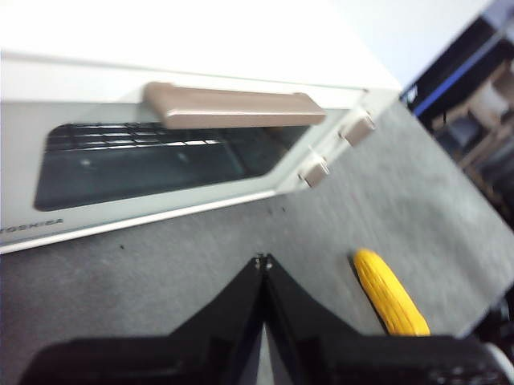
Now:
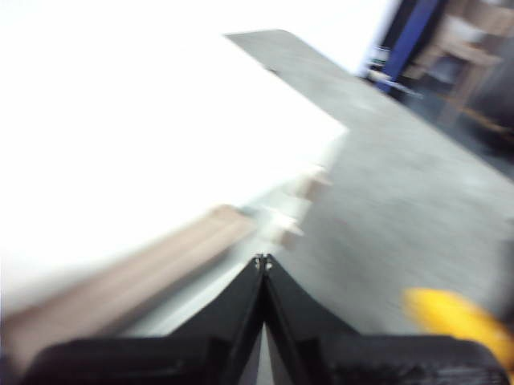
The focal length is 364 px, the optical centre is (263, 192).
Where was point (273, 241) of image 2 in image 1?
[301, 174]
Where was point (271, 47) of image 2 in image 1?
hidden
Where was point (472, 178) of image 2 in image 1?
[471, 207]
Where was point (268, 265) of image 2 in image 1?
on the gripper
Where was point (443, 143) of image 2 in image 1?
[453, 171]
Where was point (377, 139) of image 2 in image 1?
[397, 146]
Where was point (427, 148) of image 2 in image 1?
[439, 170]
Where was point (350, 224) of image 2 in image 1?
[359, 200]
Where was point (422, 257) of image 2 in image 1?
[413, 248]
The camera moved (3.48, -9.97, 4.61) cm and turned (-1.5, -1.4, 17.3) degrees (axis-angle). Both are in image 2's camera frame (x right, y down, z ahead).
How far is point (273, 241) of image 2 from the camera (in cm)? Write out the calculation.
In image 1: (301, 174)
Lens distortion: small
Without the rotation = (301, 174) rotated by (1.5, 1.4, -17.3) degrees = (301, 153)
Shift in y = 153 − 241 = -88 px
Pixels from centre = 153 − 192 = -39 px
Depth = (focal length × move down − pixels from centre × move ahead) ÷ shift = (364 × (-9.97) − (-39) × 4.61) ÷ (-88) = (-3629.08 − (-179.79)) ÷ (-88) = -3449.29 ÷ (-88) = 39.2 cm
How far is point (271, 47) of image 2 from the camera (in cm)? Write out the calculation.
In image 1: hidden, so can't triangulate
Estimated depth ≈ 90.5 cm
